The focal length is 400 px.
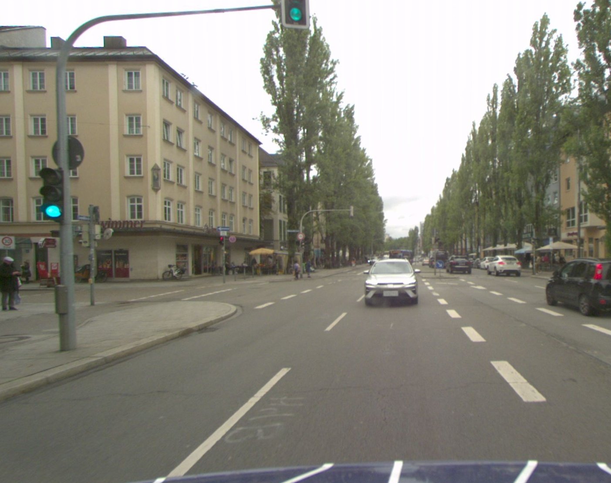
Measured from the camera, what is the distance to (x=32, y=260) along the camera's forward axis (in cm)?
3378

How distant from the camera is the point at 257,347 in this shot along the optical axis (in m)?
8.16

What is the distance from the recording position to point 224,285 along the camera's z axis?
2801 cm

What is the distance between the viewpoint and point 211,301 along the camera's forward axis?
1822 cm

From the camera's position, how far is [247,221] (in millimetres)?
48255

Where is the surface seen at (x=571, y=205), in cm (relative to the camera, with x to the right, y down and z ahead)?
(3263, -460, 4297)

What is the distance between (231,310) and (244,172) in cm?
3554

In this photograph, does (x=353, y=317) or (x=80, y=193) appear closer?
(x=353, y=317)

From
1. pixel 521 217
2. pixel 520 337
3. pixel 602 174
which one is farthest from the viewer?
pixel 521 217

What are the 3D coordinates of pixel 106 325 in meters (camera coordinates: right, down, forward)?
(-5.06, 2.29, 12.10)

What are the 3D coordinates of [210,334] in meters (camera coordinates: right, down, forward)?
(-2.13, 2.26, 10.21)

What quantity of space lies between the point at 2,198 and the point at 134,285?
1256cm

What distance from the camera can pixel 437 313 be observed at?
10961 mm

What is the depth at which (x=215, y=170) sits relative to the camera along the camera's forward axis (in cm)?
4074

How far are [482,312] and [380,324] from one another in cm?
323

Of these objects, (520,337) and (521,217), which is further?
(521,217)

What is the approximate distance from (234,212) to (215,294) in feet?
79.2

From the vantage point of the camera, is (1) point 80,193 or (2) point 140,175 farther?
(2) point 140,175

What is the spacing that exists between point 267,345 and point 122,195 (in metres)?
27.2

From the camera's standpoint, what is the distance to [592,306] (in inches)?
326

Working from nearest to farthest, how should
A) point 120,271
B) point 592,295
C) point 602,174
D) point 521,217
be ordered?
point 592,295 → point 602,174 → point 120,271 → point 521,217

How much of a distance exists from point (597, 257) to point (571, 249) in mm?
6292

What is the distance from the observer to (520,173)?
40425mm
